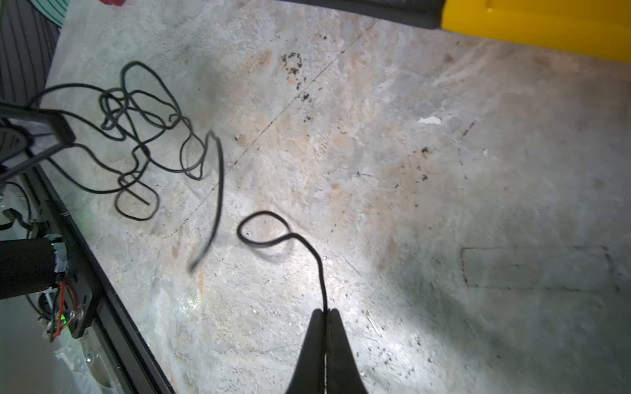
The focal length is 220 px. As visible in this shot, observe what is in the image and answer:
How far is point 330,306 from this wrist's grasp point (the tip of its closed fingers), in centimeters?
5.3

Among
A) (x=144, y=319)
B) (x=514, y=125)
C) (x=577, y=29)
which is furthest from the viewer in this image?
(x=144, y=319)

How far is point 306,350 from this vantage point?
2.76 inches

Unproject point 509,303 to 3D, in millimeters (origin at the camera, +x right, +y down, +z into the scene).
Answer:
(89, 49, 106)

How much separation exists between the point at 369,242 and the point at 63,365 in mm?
428

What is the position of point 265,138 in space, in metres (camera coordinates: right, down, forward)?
(-0.046, -0.041, 0.173)

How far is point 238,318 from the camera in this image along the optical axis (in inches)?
6.88

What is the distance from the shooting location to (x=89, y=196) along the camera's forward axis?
11.33 inches

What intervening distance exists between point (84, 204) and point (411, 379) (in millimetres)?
412

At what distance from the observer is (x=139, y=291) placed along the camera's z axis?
0.762ft

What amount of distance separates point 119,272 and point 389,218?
304 mm

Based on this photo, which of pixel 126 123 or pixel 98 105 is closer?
pixel 126 123

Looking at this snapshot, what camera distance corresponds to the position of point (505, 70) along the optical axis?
112 millimetres

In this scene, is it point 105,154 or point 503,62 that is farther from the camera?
point 105,154

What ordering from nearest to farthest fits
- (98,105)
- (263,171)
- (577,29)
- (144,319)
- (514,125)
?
1. (577,29)
2. (514,125)
3. (263,171)
4. (144,319)
5. (98,105)

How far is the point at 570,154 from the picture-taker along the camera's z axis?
100 mm

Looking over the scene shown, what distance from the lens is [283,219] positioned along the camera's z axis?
162mm

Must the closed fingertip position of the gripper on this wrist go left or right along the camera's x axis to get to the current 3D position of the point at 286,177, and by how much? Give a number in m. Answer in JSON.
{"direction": "left", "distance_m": 0.027}

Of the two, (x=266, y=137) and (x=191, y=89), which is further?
(x=191, y=89)

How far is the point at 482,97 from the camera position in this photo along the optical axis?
116 millimetres

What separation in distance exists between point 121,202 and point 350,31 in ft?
0.97

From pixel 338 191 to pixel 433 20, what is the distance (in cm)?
9.4

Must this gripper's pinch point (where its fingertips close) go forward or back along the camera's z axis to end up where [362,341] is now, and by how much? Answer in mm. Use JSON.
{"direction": "forward", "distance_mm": 40}

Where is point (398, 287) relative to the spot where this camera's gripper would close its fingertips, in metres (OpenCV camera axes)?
(0.043, 0.000, 0.033)

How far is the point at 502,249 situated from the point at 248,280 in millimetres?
164

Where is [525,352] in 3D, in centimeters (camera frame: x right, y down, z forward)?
(9.3, 7.0, 10.3)

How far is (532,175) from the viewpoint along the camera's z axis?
106 mm
